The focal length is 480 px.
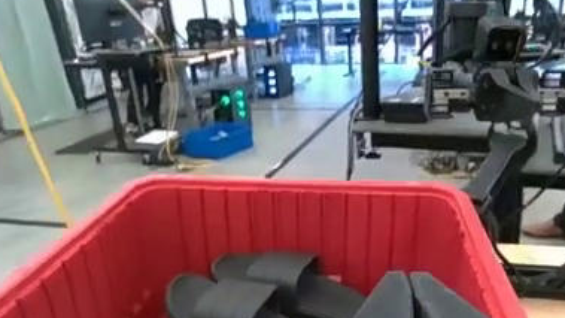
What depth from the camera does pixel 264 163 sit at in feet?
13.867

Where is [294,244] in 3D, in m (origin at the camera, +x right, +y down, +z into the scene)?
(0.017, 0.112, 0.634)

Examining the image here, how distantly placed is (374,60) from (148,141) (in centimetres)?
357.2

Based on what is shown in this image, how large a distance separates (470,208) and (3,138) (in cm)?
598.1

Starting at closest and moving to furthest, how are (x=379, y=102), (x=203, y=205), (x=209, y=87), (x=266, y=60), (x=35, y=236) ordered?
(x=203, y=205)
(x=379, y=102)
(x=35, y=236)
(x=209, y=87)
(x=266, y=60)

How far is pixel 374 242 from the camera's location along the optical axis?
60.5cm

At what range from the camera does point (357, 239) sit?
611 millimetres

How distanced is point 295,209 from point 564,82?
36.7cm

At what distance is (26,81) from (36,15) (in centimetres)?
69.5

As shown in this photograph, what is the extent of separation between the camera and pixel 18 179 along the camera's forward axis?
4.275 metres

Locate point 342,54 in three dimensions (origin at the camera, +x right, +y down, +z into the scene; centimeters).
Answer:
(74.8, -127.0, 599.3)

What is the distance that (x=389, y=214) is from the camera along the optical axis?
594mm

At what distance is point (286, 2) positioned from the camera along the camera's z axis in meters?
6.018

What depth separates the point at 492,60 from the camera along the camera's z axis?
55.8 cm

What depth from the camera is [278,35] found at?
6018mm

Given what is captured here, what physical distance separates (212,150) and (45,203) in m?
1.327

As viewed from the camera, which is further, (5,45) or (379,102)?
(5,45)

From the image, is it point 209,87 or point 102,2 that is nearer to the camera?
point 102,2

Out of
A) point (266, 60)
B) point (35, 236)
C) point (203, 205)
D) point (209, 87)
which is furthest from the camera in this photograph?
point (266, 60)

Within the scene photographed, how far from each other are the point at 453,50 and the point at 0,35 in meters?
5.784

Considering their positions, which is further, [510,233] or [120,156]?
[120,156]

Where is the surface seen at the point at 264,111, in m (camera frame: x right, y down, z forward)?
(-0.185, -0.559, 5.940)

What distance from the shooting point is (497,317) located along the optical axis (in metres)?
0.353
